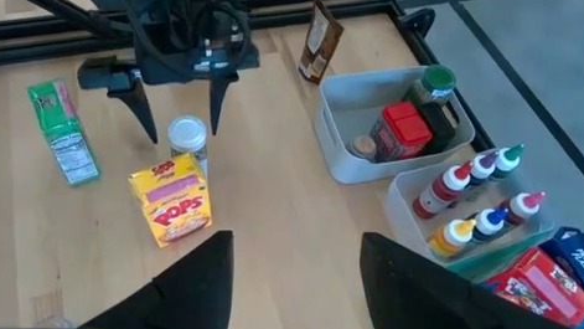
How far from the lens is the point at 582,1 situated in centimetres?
247.0

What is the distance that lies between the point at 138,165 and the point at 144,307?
516 mm

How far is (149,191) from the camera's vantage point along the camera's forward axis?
39.4cm

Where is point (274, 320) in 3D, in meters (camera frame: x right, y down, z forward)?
(-0.021, 0.186, 0.469)

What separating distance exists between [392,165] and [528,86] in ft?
5.989

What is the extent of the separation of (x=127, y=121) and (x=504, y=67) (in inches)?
79.25

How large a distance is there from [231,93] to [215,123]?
0.618ft

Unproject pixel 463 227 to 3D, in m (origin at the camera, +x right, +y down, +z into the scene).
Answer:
(0.190, 0.071, 0.460)

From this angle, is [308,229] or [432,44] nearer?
[308,229]

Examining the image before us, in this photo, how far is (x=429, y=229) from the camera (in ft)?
1.857

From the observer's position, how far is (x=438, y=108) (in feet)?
1.879

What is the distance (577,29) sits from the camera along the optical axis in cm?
232.9

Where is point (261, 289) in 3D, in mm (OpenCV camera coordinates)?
(-38, 153, 486)

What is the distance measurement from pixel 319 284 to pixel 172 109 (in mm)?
331

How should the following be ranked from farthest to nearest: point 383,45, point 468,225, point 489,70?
point 489,70, point 383,45, point 468,225

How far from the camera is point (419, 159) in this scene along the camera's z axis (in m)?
0.560

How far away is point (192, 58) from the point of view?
1.222 ft

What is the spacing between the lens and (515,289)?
0.441 m

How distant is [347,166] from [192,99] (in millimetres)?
260

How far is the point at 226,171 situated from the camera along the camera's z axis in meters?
0.561

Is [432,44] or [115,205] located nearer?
[115,205]

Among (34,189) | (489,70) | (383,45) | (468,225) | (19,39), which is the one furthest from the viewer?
(489,70)

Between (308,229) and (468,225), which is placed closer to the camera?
(468,225)
